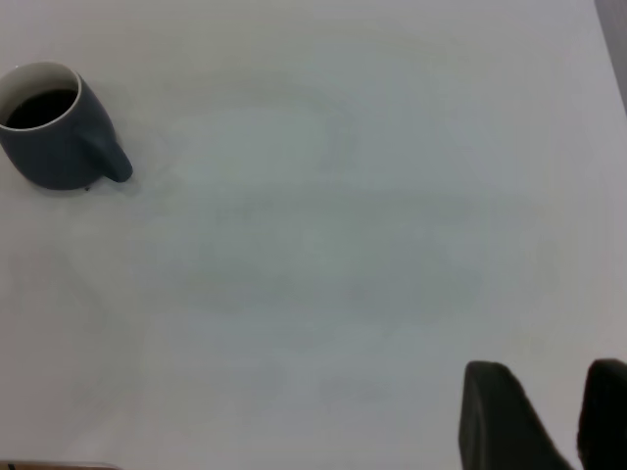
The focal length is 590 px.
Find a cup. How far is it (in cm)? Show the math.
Pixel: (55, 137)
Edge pixels: (24, 66), (81, 187)
Size in pixels = sqrt((81 - 24)^2 + (187 - 66)^2) = 134 px
True size ≈ 11.2 cm
Depth = focal length * true size / size in pixels = 590 * 11.2 / 134 = 49.3 cm
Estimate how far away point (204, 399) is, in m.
0.452
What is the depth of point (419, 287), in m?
0.499
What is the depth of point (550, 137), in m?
0.573
